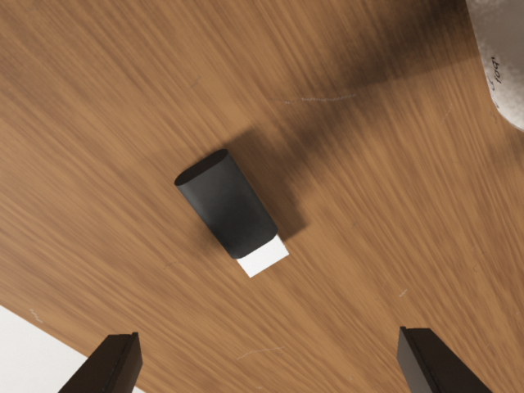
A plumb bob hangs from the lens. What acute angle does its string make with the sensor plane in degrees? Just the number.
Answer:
59
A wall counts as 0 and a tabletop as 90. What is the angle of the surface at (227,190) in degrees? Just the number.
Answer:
90
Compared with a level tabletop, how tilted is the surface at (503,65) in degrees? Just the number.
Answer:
83
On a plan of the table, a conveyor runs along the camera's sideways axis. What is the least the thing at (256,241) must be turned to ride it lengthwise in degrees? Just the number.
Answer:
62
